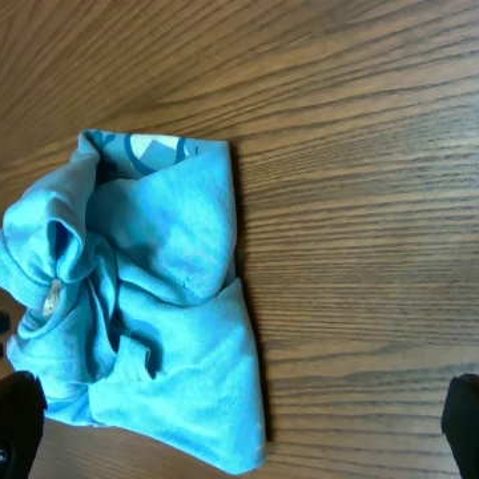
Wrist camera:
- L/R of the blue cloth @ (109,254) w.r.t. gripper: left
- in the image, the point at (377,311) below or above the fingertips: above
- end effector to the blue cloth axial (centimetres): 18
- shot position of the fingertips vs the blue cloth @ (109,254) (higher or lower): lower
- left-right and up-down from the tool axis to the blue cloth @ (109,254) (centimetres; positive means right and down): -9, 6
